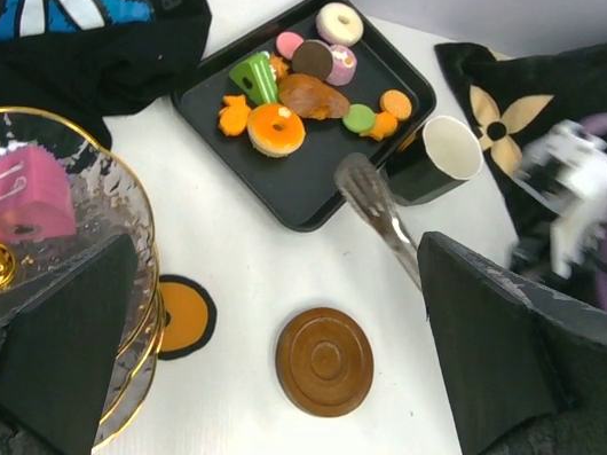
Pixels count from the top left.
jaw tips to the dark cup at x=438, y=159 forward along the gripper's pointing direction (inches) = 11.3
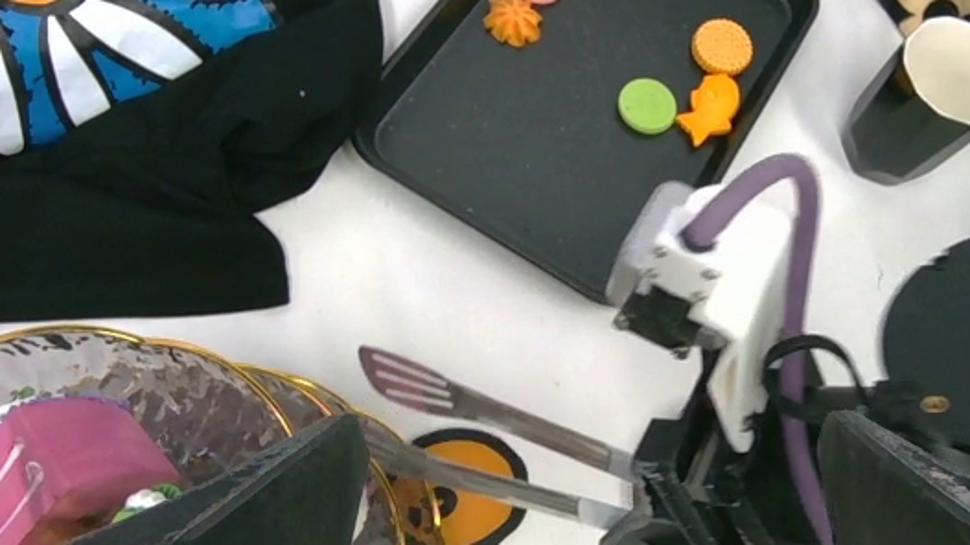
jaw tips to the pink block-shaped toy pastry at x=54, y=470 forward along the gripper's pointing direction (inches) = 1.0
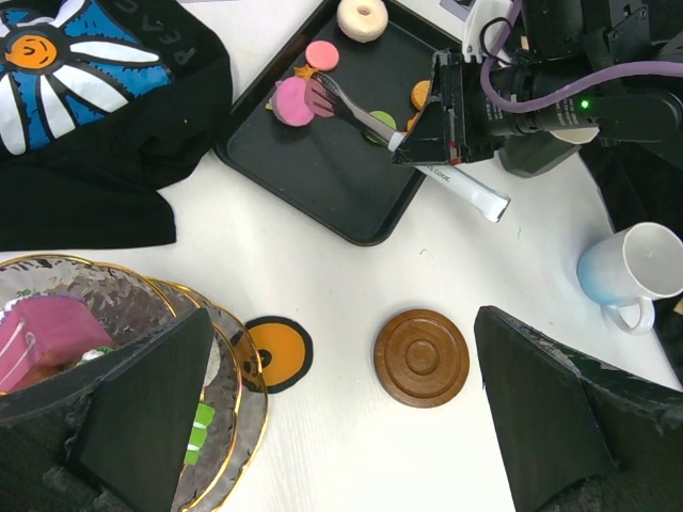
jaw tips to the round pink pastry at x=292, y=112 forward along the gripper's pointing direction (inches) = 15.7
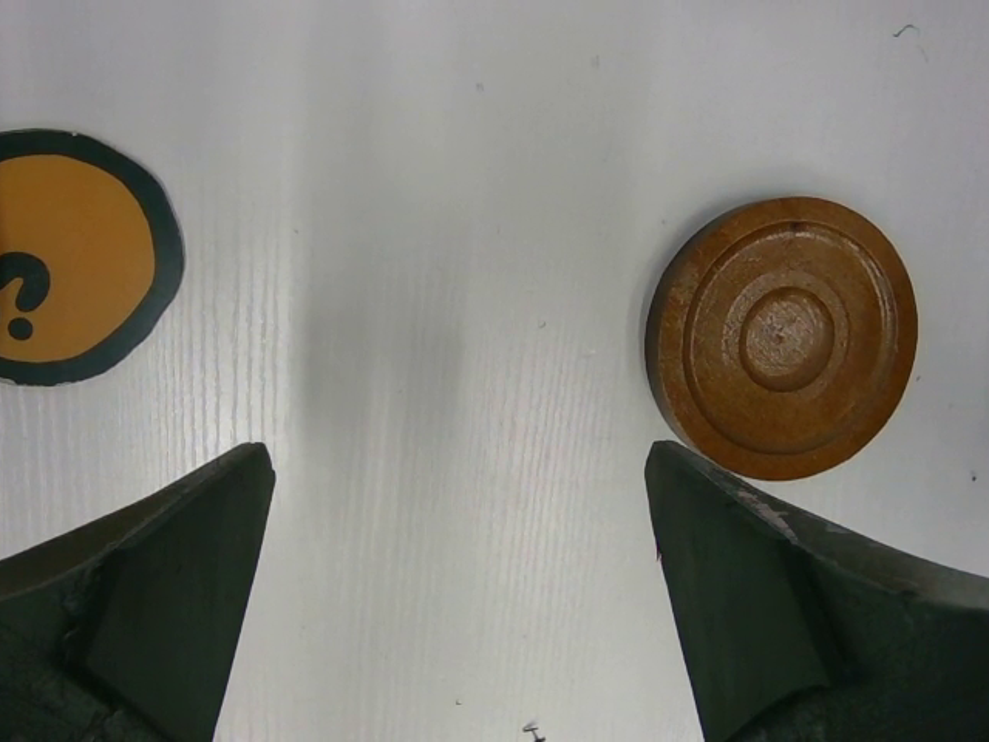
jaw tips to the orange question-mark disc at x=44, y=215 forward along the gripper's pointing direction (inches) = 3.9
